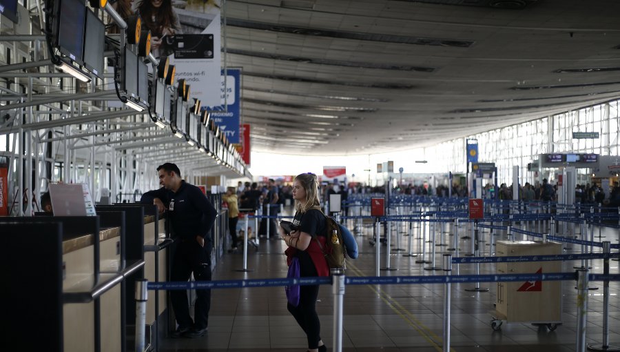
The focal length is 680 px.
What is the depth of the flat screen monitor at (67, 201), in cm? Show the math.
Edges: (50, 199), (84, 199)
Physical size ≈ 22.5 cm
Size in pixels = 84 - 50 = 34 px
Distance = focal length * physical size / size in pixels = 680 * 22.5 / 34 = 450.0 cm
